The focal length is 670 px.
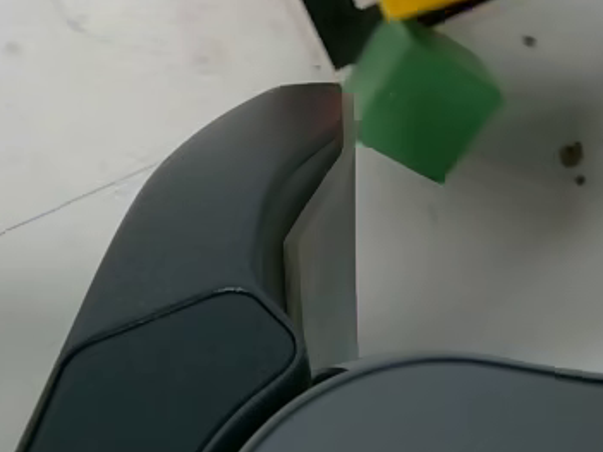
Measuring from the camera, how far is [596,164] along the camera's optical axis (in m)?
0.278

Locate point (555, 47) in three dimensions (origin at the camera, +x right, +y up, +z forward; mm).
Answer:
(98, 69, 250)

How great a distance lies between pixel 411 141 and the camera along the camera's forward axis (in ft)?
0.747

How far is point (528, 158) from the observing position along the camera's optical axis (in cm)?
27.6

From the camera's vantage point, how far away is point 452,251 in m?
0.301

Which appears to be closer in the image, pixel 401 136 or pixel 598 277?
pixel 401 136

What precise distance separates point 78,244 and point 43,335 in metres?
0.055

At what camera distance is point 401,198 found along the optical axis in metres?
0.285

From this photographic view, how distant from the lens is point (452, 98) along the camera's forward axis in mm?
220

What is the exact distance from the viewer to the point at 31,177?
0.901 ft

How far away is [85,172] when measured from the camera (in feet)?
0.900

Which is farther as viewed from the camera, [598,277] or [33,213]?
[598,277]

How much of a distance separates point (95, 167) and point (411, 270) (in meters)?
0.144

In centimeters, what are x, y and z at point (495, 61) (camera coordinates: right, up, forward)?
(7.5, 6.4, 25.3)

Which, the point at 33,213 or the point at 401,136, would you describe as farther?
the point at 33,213

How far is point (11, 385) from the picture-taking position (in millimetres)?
334

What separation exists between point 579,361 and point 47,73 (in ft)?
0.925

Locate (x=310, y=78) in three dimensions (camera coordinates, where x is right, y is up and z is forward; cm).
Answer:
(0.3, 5.7, 25.5)

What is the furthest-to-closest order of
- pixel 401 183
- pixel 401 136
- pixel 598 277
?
pixel 598 277
pixel 401 183
pixel 401 136

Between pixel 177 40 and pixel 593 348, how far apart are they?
9.77 inches

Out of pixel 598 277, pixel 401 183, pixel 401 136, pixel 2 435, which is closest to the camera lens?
pixel 401 136

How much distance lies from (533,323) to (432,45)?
16.5 cm
